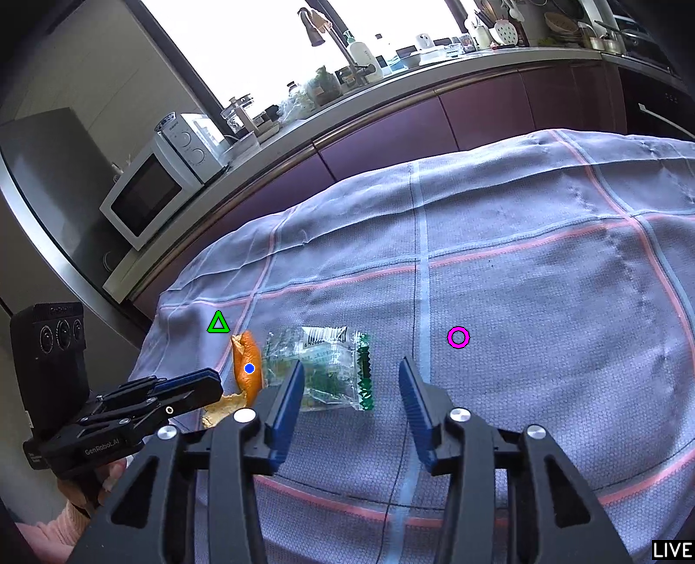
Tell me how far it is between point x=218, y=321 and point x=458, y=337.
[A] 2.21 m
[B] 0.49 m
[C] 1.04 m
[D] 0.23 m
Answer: D
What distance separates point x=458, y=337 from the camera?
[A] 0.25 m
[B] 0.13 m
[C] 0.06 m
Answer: B
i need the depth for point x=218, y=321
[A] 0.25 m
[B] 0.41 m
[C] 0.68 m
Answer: A
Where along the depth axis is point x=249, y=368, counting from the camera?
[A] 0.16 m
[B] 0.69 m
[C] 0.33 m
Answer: A
